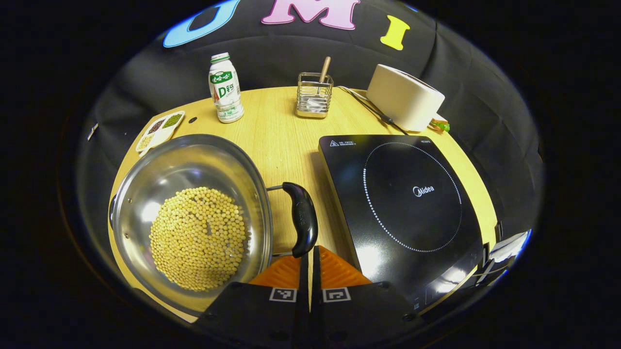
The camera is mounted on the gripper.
Check if the small drink bottle at 225,87 is closer to camera than the stick at 325,69. Return a boolean.
true
What's the z-distance of pixel 220,192 from the camera in centimetres?
20.0
Tell me how far into the scene pixel 336,188 sits, measured from the camera. Use centimetres.
17.8
From where this photo was taken, how far away is the steel pot at 194,160 in centimetres?
18.7
How much further from the camera does the wooden table at 276,131 appear to be than the black induction cooktop at 407,203 in centimetres?
13.8
Which is the far one, the white toaster at 405,97 or pixel 419,243?
white toaster at 405,97
Which is further off, pixel 201,255 or pixel 422,159?
pixel 422,159
Tell me if pixel 348,234 is beyond 30 cm from the camera. Return a boolean.
false
